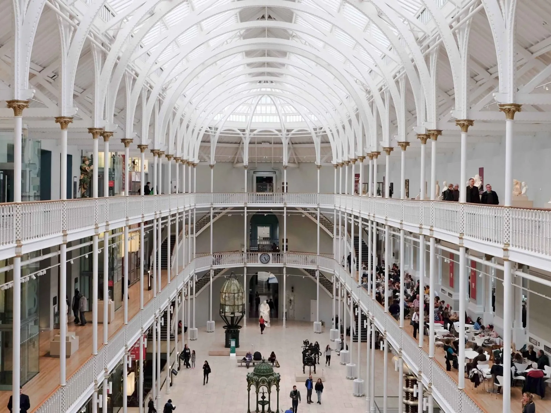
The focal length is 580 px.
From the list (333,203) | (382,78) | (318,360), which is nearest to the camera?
(382,78)

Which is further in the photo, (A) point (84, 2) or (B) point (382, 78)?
(B) point (382, 78)

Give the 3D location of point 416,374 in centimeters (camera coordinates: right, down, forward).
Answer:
(418, 500, 1741)

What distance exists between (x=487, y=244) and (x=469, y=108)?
369 centimetres

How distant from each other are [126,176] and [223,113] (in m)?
27.4

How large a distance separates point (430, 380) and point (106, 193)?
437 inches

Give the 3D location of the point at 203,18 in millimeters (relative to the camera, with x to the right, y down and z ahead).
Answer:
(-2600, -6780, 20962)

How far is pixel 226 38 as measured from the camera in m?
29.9

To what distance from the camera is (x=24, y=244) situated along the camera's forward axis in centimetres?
1149

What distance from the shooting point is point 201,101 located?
1342 inches

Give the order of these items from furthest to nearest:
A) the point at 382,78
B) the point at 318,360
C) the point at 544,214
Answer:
the point at 318,360
the point at 382,78
the point at 544,214

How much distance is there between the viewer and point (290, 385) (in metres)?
29.3

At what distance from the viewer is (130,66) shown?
21.3 meters

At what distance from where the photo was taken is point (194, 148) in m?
41.7

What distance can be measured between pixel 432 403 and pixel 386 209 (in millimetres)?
8048

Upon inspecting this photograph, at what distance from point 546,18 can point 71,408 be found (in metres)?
14.6

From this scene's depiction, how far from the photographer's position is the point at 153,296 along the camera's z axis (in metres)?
26.5

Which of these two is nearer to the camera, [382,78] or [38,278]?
[38,278]

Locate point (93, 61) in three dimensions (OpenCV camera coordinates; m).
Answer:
(-6.05, -4.81, 19.24)

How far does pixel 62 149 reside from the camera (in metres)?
14.9

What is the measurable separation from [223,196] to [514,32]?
31.9m

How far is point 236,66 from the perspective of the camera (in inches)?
1227

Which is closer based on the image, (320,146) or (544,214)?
(544,214)
